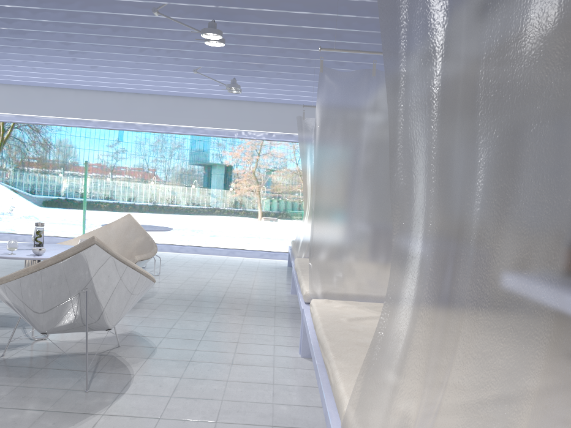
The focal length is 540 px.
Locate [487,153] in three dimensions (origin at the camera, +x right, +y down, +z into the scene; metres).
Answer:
(0.48, -0.14, 1.29)

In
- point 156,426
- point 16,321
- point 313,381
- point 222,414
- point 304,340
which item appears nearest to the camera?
point 156,426

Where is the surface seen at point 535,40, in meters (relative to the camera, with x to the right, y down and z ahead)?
(0.57, -0.40, 1.26)

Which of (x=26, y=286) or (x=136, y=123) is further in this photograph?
(x=136, y=123)

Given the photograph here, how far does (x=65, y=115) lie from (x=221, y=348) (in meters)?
6.20

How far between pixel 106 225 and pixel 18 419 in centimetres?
281

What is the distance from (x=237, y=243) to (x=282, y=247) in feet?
2.83

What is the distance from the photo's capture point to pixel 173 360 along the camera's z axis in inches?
127

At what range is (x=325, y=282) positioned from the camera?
3.47 m

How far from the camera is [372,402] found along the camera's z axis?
4.36 feet

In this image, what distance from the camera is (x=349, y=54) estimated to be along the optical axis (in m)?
5.63

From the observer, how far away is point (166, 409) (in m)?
2.49

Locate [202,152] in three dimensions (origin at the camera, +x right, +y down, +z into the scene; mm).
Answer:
(-1565, -1167, 10221)

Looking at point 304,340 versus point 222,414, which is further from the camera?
point 304,340

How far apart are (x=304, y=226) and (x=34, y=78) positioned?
500 centimetres

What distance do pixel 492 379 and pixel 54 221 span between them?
1017cm

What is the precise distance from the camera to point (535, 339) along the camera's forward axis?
50.3 inches

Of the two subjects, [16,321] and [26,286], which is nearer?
[26,286]

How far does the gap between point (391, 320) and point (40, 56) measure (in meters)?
6.57

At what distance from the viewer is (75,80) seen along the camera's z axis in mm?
8009

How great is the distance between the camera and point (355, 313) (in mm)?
2992

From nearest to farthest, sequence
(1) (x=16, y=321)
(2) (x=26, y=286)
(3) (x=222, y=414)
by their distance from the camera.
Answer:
1. (3) (x=222, y=414)
2. (2) (x=26, y=286)
3. (1) (x=16, y=321)

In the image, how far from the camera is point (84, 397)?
101 inches
